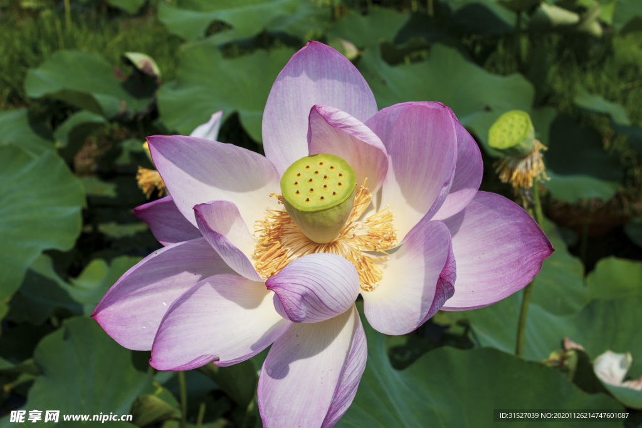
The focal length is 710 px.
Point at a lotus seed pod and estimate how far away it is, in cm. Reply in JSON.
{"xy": [319, 195], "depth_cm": 28.9}
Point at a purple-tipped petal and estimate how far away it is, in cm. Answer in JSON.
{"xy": [216, 324], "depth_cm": 28.6}
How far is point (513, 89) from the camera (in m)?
0.683
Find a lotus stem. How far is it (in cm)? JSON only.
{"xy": [529, 286], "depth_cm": 38.7}
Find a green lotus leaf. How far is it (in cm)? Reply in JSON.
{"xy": [448, 87], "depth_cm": 67.3}
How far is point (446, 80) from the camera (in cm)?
67.7
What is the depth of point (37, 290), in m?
0.568
